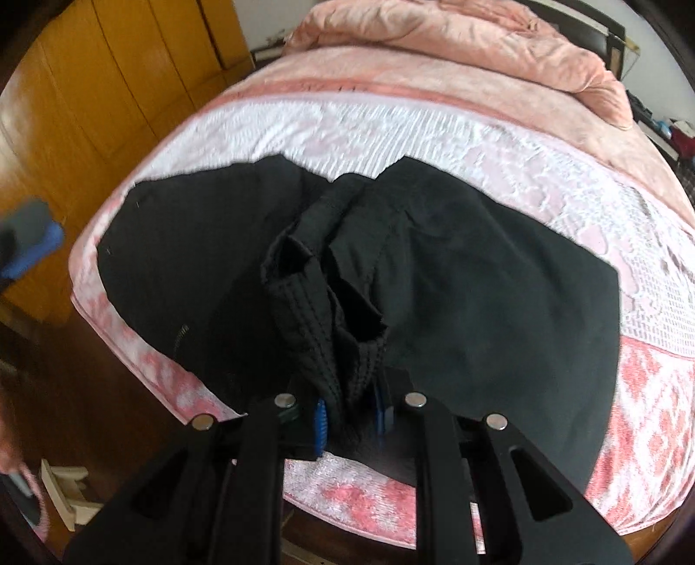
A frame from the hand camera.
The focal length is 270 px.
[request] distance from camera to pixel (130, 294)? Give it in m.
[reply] Around 0.224 metres.
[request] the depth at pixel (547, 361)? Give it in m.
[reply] I'd estimate 0.120 metres.
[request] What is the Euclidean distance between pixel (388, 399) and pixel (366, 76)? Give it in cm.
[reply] About 70.4 centimetres.
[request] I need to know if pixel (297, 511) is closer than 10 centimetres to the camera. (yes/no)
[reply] no
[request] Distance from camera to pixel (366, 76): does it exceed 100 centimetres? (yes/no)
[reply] no
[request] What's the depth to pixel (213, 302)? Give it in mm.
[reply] The camera is 204 millimetres from pixel (213, 302).
